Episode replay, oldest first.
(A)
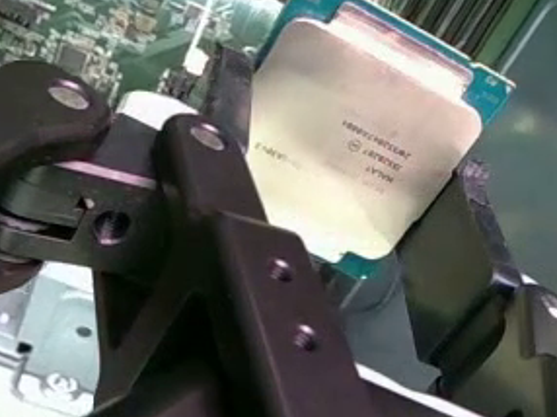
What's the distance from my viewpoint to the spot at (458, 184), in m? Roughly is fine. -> 0.14 m
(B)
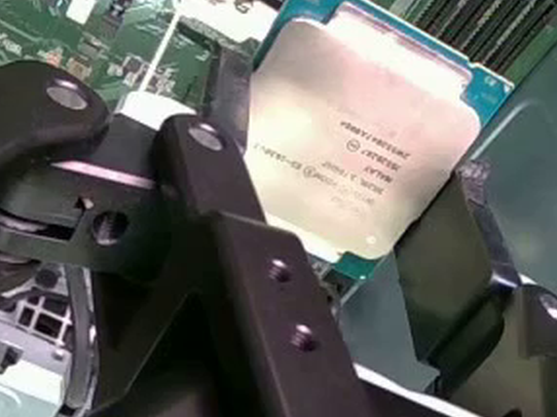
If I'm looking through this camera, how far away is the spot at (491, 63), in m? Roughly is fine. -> 0.27 m
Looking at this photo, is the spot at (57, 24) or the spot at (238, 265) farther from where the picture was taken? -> the spot at (57, 24)
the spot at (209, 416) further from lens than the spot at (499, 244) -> no
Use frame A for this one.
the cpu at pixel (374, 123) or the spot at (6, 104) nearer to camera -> the spot at (6, 104)
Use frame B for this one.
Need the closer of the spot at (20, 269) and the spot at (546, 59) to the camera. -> the spot at (20, 269)
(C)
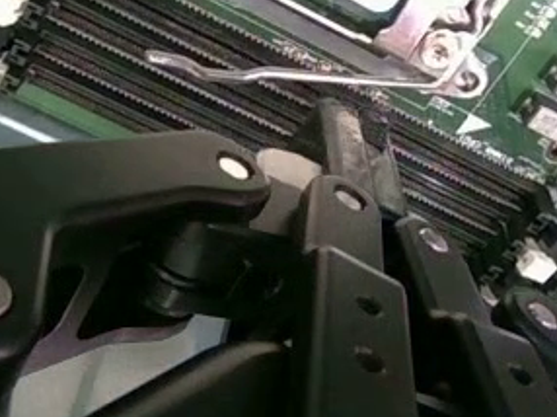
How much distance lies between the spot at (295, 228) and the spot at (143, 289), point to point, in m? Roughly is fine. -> 0.02 m
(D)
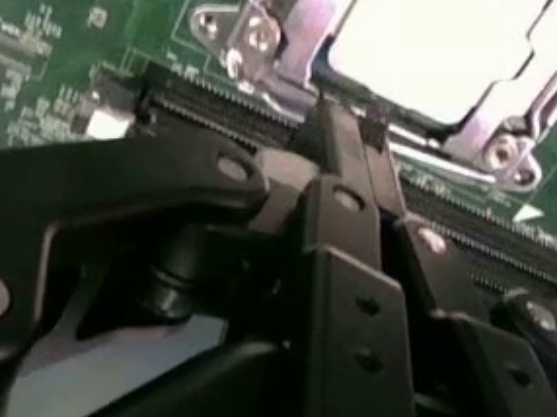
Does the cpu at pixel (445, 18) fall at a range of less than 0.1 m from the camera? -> no
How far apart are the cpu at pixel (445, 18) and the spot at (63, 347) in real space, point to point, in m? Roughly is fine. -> 0.12 m
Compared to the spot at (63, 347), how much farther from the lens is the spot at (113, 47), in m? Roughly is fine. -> 0.10 m
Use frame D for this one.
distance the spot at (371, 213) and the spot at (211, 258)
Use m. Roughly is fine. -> 0.03 m
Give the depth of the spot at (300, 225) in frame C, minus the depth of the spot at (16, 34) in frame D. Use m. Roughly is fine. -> -0.08 m
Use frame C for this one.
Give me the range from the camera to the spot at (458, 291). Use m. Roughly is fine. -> 0.11 m
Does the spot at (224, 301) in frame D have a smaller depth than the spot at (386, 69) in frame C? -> yes
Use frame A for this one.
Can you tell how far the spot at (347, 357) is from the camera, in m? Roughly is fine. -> 0.08 m
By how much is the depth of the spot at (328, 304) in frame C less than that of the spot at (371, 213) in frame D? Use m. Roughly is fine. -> 0.03 m
